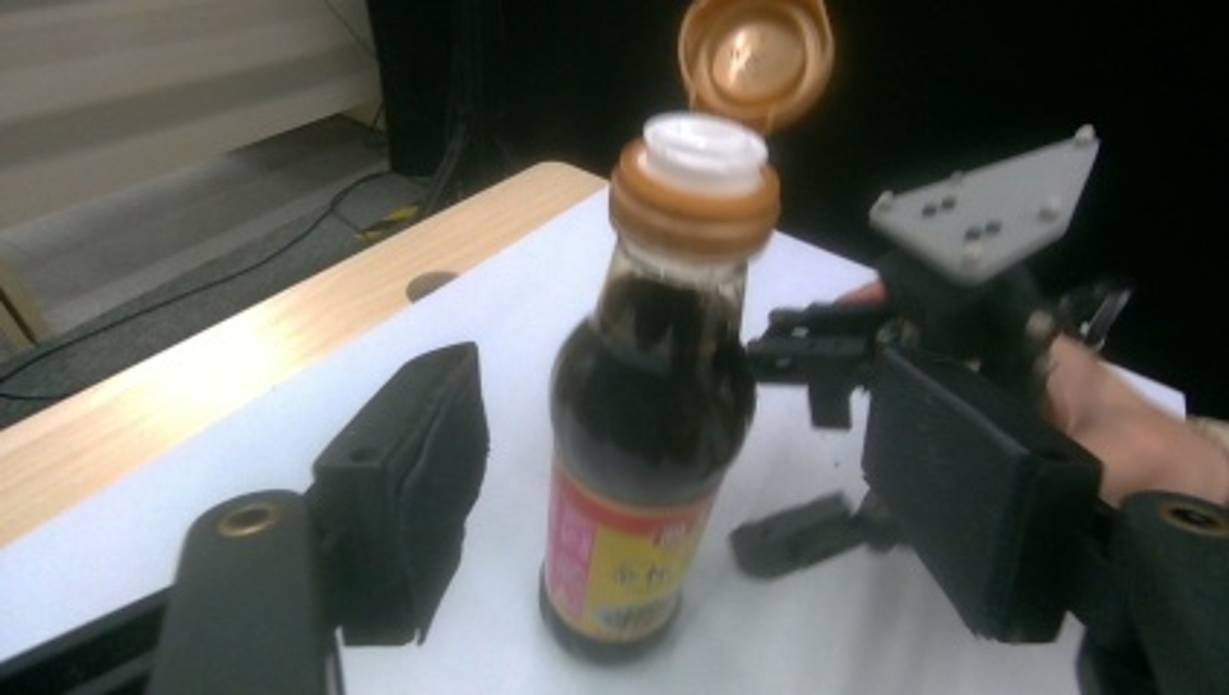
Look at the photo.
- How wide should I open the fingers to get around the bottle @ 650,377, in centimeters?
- 5.8 cm.
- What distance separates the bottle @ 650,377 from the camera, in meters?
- 0.172 m.
